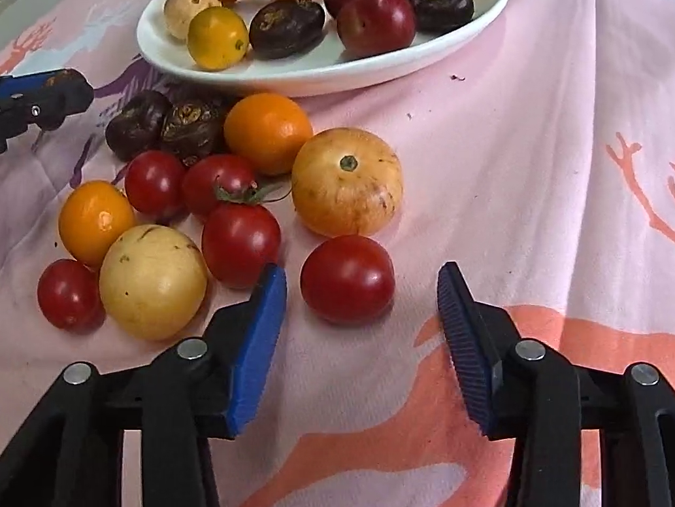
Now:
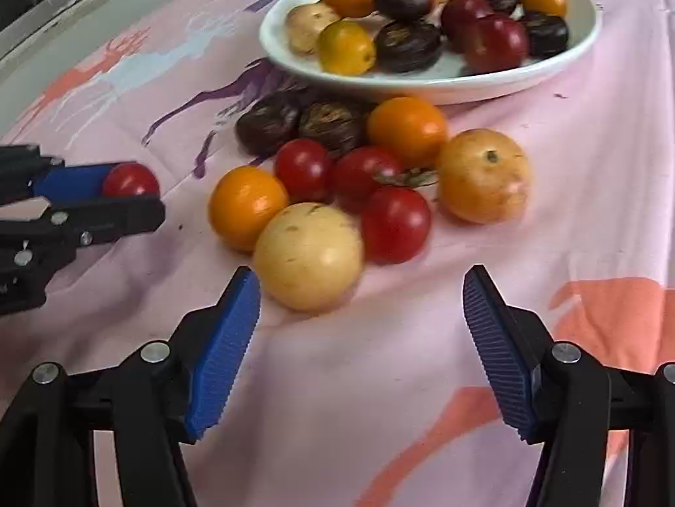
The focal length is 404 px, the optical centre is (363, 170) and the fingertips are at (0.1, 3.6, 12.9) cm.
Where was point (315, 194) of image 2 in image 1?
[165, 211]
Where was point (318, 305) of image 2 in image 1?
[168, 337]
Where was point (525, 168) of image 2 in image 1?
[390, 174]
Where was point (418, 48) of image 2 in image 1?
[295, 31]
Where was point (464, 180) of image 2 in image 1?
[314, 193]
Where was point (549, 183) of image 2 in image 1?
[430, 187]
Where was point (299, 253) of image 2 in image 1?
[132, 286]
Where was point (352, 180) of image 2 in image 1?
[200, 195]
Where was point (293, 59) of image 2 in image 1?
[164, 52]
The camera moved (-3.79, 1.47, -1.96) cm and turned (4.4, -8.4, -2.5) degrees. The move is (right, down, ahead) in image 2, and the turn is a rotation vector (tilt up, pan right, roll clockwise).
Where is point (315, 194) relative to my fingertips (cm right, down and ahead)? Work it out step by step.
In image 1: (165, 211)
Lens distortion: too large to triangulate
Depth ≈ 18.4 cm
Right of the camera = (x − centre x) × depth ÷ focal length = (315 − 363) × 18.4 ÷ 404 = -2.2 cm
Down from the camera = (y − centre y) × depth ÷ focal length = (194 − 170) × 18.4 ÷ 404 = 1.1 cm
From the fingertips = (right, down, depth) − fingertips = (-2.2, 1.1, 18.4) − (0.1, 3.6, 12.9) = (-2.3, -2.5, 5.5) cm
Would closing now pinch that exact spot? no
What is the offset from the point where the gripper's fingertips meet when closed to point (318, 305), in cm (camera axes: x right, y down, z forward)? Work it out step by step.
In image 1: (168, 337)
Lens distortion: too large to triangulate
Depth ≈ 14.4 cm
Right of the camera ≈ -1.7 cm
Down from the camera ≈ 5.0 cm
From the fingertips = (right, down, depth) − fingertips = (-1.7, 5.0, 14.4) − (0.1, 3.6, 12.9) = (-1.8, 1.4, 1.5) cm
Would closing now pinch that exact spot? maybe
